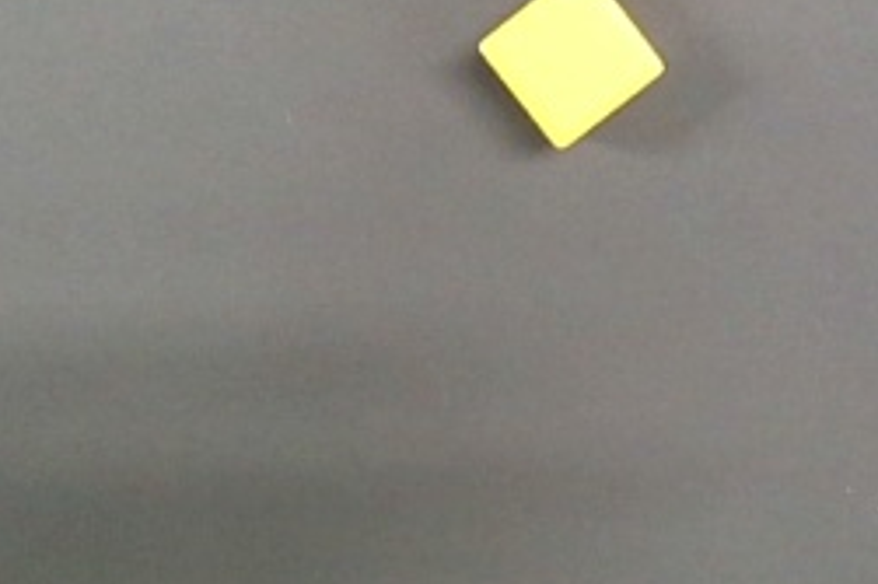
range to the yellow block at x=575, y=57 = 50.0 cm
true width of the yellow block at x=575, y=57 = 5.0 cm
